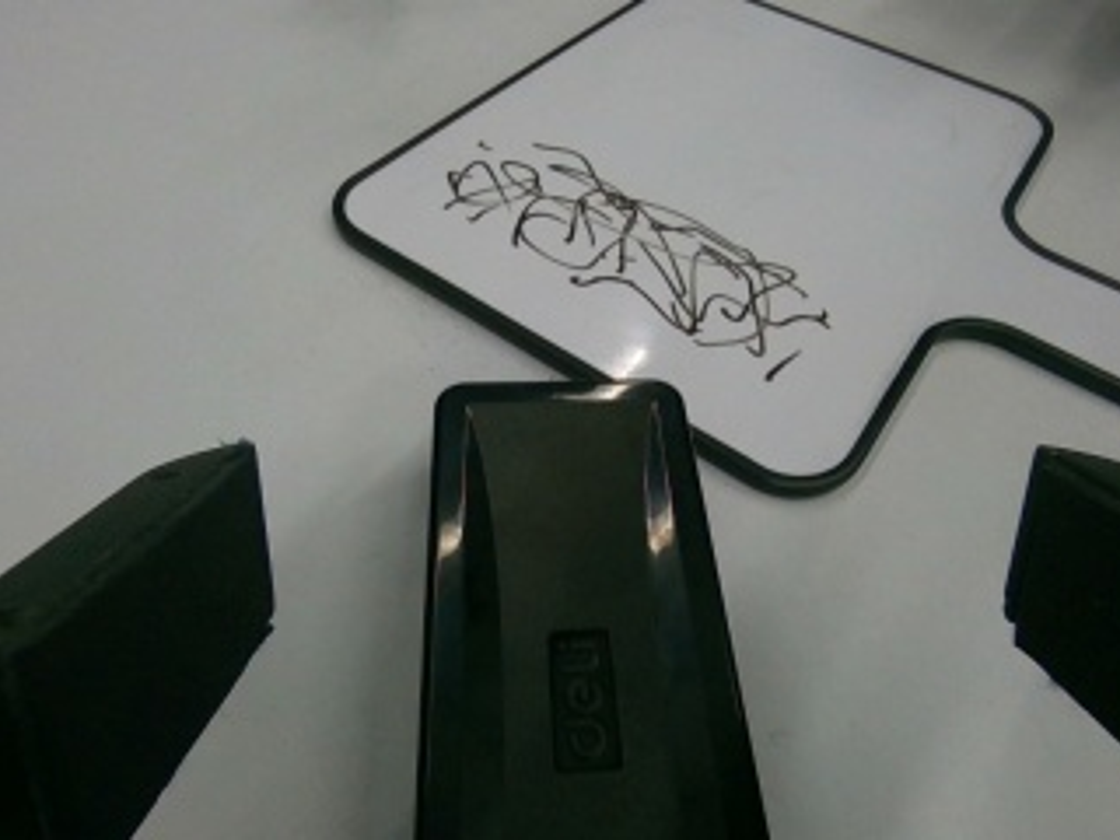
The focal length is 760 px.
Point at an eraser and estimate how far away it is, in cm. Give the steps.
Pixel: (582, 614)
Edges: (428, 610), (722, 610)
Apparent size = 722 − 428 = 294 px
Physical size ≈ 4.8 cm
Depth = focal length × physical size / apparent size = 760 × 4.8 / 294 = 12.4 cm
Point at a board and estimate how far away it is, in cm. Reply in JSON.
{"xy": [810, 159], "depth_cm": 24.5}
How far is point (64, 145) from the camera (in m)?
0.23
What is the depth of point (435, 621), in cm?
12.3
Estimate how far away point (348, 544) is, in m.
0.16
